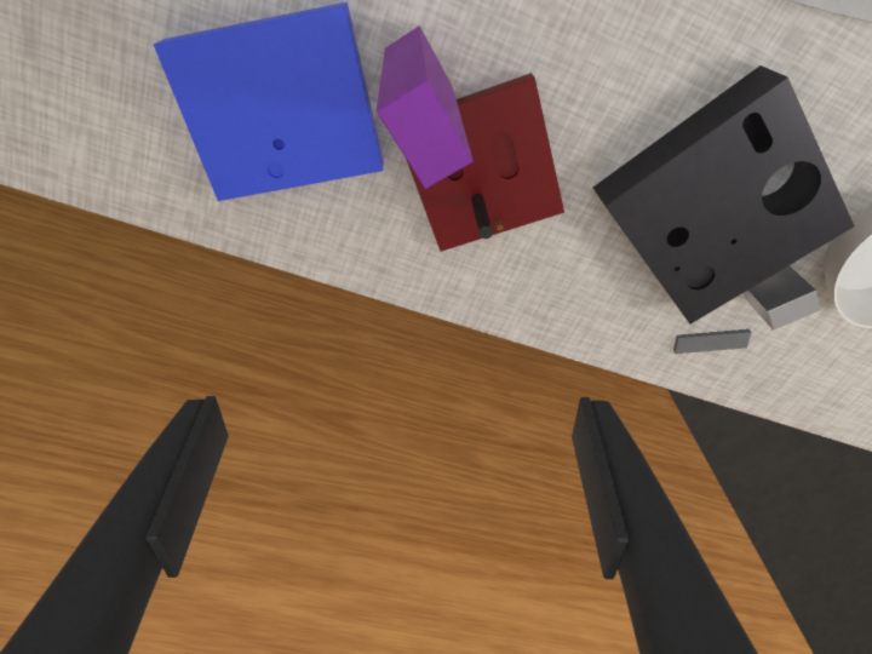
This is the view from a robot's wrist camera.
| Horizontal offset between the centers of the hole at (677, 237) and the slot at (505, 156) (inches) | 6.8 inches |
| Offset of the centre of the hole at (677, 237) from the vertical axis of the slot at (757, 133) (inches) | 4.0 inches |
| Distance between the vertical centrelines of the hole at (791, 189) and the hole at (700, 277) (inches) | 4.1 inches |
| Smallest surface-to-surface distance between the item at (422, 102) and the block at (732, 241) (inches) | 6.3 inches |
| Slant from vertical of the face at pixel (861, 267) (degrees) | 90° |
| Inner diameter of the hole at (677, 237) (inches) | 0.8 inches |
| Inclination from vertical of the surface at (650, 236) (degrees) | 90° |
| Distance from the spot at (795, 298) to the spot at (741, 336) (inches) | 3.8 inches |
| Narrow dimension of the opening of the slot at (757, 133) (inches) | 0.6 inches |
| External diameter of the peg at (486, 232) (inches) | 0.4 inches |
